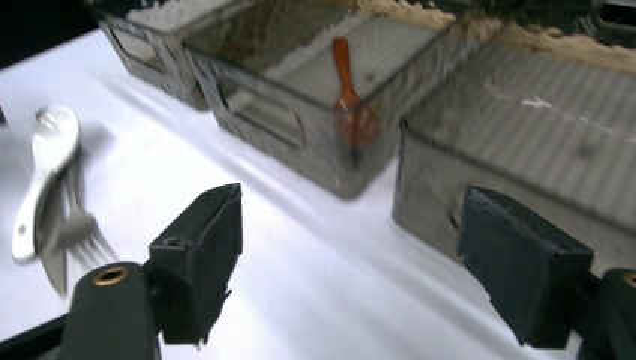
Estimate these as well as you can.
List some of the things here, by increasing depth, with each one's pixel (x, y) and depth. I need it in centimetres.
1. red spoon: [357, 125]; 17.4 cm
2. metal knife: [53, 251]; 22.0 cm
3. metal fork: [81, 234]; 22.6 cm
4. white spoon: [56, 134]; 27.0 cm

